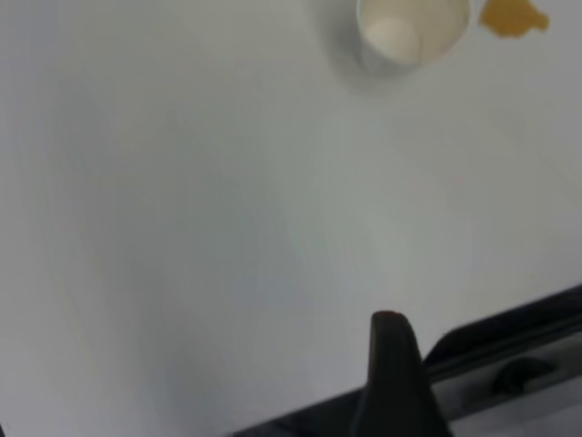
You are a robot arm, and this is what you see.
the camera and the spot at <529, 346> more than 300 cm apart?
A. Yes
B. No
B
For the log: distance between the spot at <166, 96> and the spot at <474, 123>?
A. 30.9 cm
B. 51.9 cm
A
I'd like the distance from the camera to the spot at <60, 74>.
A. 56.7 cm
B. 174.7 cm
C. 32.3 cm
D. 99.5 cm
A
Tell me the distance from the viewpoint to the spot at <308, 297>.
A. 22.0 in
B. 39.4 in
A
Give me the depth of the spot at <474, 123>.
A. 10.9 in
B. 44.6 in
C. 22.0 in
C
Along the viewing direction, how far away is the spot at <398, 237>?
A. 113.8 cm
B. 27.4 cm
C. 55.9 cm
C
